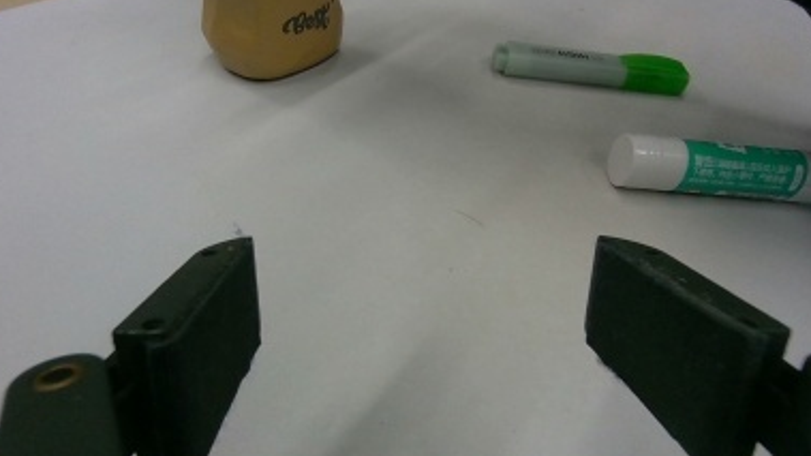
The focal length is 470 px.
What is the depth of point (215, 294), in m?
0.075
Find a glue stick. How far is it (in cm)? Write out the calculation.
Location: (720, 170)
Opposite edges: (721, 195), (725, 144)
Size in pixels = √((725 - 721)² + (195 - 144)²) = 51 px
Real size ≈ 2.4 cm
Distance = focal length × real size / size in pixels = 470 × 2.4 / 51 = 22.1 cm
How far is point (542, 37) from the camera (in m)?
0.339
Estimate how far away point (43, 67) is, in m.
0.272
